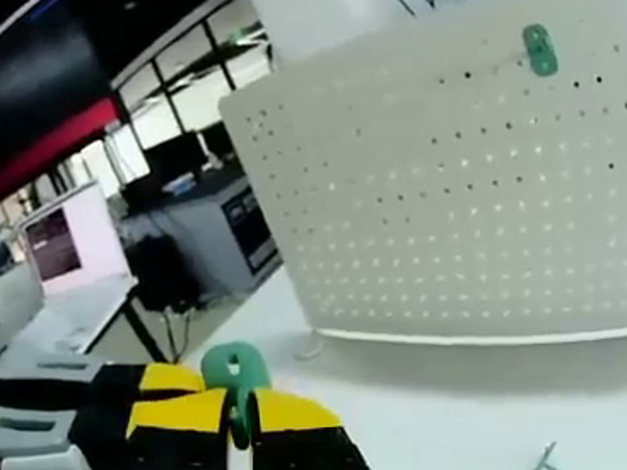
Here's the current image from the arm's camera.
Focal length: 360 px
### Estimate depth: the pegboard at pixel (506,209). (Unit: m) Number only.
0.325

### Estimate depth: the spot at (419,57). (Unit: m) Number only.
0.295

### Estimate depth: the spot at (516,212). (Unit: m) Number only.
0.321

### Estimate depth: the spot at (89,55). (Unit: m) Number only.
0.492

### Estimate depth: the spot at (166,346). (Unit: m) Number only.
2.182

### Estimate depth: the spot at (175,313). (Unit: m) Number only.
2.585

